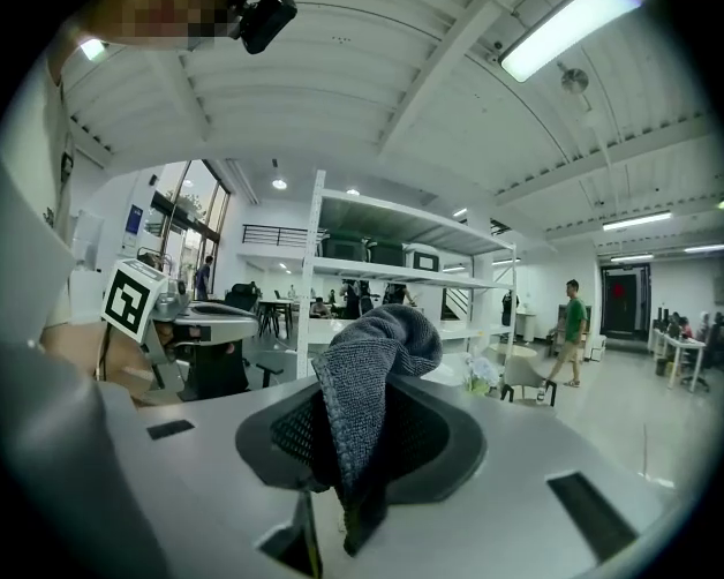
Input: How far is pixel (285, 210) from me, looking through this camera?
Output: 653.8 cm.
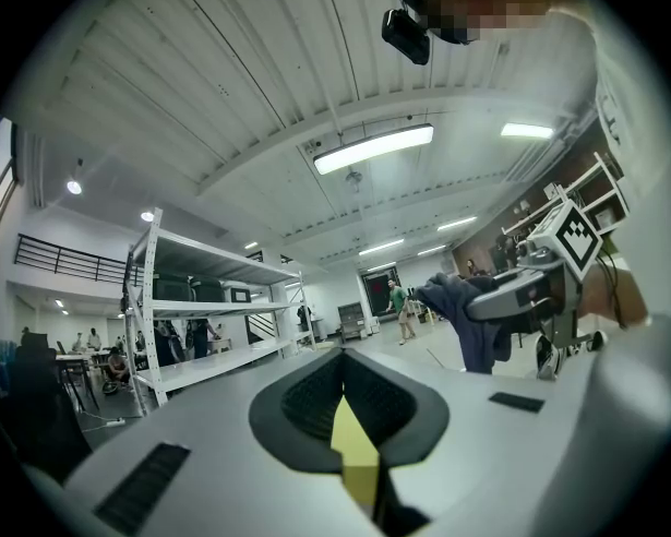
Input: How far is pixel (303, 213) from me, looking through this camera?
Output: 267.1 cm.
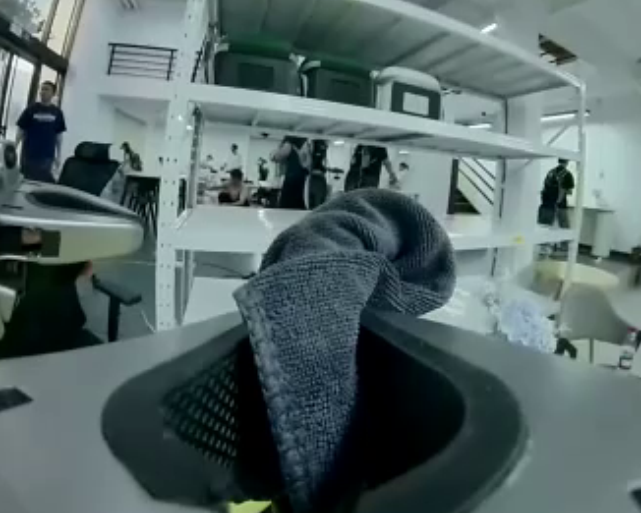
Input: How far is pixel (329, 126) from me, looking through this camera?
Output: 118.0 cm.
